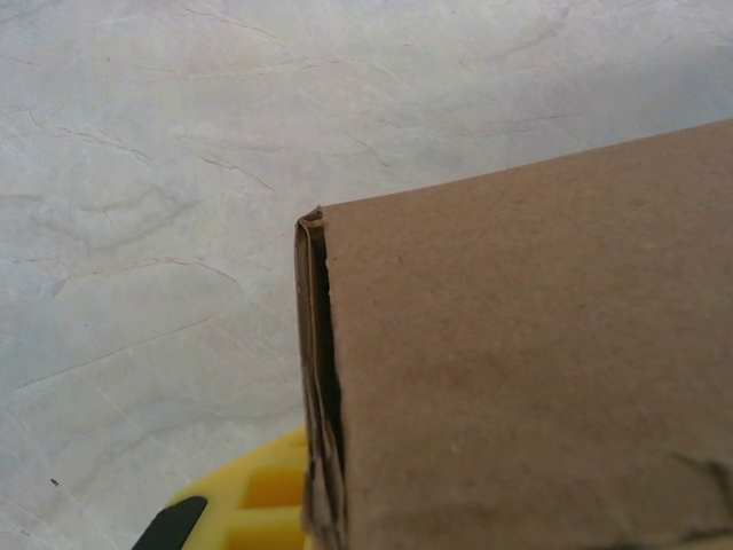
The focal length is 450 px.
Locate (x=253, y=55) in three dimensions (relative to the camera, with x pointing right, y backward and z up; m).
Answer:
(-0.067, -0.282, 0.139)

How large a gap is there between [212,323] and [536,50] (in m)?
0.232

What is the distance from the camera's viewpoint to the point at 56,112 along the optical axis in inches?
11.23

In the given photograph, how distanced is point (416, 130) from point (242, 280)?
0.122m

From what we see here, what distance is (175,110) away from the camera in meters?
0.273

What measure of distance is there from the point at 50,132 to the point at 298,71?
16.1cm

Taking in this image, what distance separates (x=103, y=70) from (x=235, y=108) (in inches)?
4.16

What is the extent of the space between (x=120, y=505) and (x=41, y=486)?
40mm

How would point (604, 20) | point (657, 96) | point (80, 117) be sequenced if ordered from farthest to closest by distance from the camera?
point (80, 117) → point (604, 20) → point (657, 96)

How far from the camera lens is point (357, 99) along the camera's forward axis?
257mm

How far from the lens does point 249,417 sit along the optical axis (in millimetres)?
197

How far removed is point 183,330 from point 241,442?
0.202 feet

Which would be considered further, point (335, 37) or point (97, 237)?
point (335, 37)

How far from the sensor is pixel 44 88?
295mm

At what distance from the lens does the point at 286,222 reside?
23.2 centimetres

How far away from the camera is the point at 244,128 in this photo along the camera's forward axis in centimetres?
26.0

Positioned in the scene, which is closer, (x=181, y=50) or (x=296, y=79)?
(x=296, y=79)

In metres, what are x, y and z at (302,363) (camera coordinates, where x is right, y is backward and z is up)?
(-0.026, -0.203, -0.039)

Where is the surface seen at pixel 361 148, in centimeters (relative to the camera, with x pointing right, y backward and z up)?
(0.1, -24.4, 6.9)

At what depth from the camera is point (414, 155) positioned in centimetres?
23.8

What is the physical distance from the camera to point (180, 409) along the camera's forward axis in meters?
0.203

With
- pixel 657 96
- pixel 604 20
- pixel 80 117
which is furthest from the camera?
pixel 80 117
